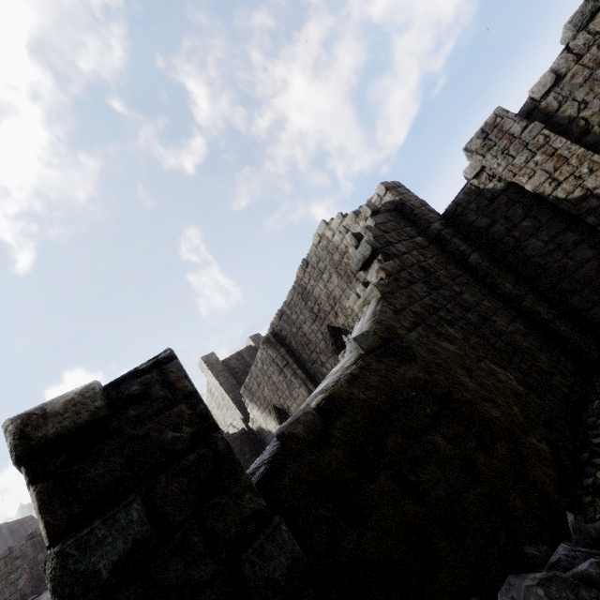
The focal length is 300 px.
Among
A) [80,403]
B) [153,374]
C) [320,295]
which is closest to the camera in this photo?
[80,403]

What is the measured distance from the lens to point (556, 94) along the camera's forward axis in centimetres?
793

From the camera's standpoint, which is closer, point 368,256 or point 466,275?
point 368,256

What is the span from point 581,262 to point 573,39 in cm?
564

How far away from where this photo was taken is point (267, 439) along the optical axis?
833 inches

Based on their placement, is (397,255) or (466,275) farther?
(466,275)

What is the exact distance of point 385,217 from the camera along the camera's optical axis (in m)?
8.93

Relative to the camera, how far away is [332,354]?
1405cm

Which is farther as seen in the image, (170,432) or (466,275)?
(466,275)

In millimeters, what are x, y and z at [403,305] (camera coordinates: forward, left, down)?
(6270, -2165, 108)

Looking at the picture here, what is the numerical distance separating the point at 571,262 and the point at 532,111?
4283 millimetres

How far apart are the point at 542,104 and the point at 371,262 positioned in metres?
6.41

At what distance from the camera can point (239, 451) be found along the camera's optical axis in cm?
2164

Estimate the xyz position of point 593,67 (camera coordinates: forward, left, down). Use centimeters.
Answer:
(748, -732, -578)

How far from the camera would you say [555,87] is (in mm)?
7922

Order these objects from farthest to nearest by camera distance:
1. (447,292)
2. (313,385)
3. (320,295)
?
1. (313,385)
2. (320,295)
3. (447,292)

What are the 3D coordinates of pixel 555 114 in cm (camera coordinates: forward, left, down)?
(798, -680, -493)

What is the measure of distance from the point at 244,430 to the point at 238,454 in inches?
64.3

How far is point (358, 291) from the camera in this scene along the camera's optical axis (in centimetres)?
725

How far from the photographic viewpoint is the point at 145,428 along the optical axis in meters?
2.64

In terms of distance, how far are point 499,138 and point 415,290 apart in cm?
544

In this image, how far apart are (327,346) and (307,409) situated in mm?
10479

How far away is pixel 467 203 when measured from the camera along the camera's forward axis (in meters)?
9.43
